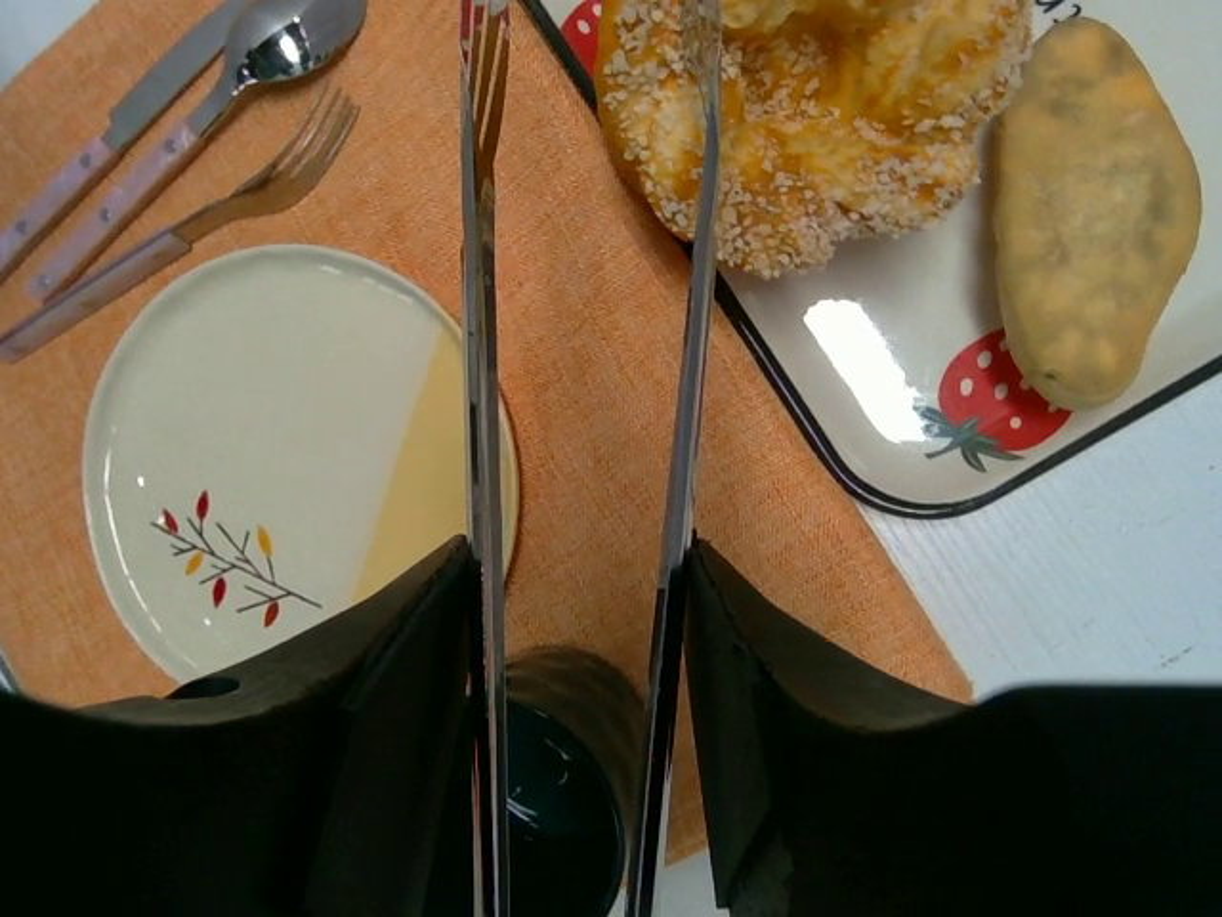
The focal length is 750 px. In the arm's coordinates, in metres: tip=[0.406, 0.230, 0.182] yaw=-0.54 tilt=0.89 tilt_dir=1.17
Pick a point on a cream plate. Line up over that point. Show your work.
Cream plate: at (273, 467)
Spot straight below the gripper: (657, 510)
Error right in the picture ~ -0.172 m
Error up in the picture ~ 0.016 m
Picture right, in the arm's axes = (cos(yaw), sin(yaw)) = (cos(-0.54), sin(-0.54)) = (0.858, -0.514)
Picture up, in the arm's axes = (-sin(yaw), cos(yaw)) = (0.514, 0.858)
Move = error right * picture right + error up * picture up = -0.172 * (0.858, -0.514) + 0.016 * (0.514, 0.858) = (-0.139, 0.102) m
New position = tip + move = (0.406, 0.230) + (-0.139, 0.102) = (0.267, 0.332) m
Distance to move = sqrt((-0.139)**2 + 0.102**2) = 0.172 m
Lined up to begin with (within 0.02 m)? 0.172 >= 0.02, so no
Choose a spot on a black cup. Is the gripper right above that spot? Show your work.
Black cup: at (575, 711)
Spot straight below the gripper: (657, 510)
Error right in the picture ~ -0.021 m
Error up in the picture ~ -0.063 m
Picture right, in the arm's axes = (cos(yaw), sin(yaw)) = (cos(-0.54), sin(-0.54)) = (0.858, -0.514)
Picture up, in the arm's axes = (-sin(yaw), cos(yaw)) = (0.514, 0.858)
Move = error right * picture right + error up * picture up = -0.021 * (0.858, -0.514) + (-0.063) * (0.514, 0.858) = (-0.050, -0.043) m
New position = tip + move = (0.406, 0.230) + (-0.050, -0.043) = (0.356, 0.187) m
Distance to move = sqrt((-0.050)**2 + (-0.043)**2) = 0.066 m
Lined up (within 0.02 m)? 0.066 >= 0.02, so no
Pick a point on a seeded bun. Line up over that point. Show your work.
Seeded bun: at (860, 104)
Spot straight below the gripper: (657, 510)
Error right in the picture ~ 0.066 m
Error up in the picture ~ 0.127 m
Picture right, in the arm's axes = (cos(yaw), sin(yaw)) = (cos(-0.54), sin(-0.54)) = (0.858, -0.514)
Picture up, in the arm's axes = (-sin(yaw), cos(yaw)) = (0.514, 0.858)
Move = error right * picture right + error up * picture up = 0.066 * (0.858, -0.514) + 0.127 * (0.514, 0.858) = (0.122, 0.075) m
New position = tip + move = (0.406, 0.230) + (0.122, 0.075) = (0.528, 0.305) m
Distance to move = sqrt(0.122**2 + 0.075**2) = 0.143 m
Lined up to begin with (within 0.02 m)? 0.143 >= 0.02, so no
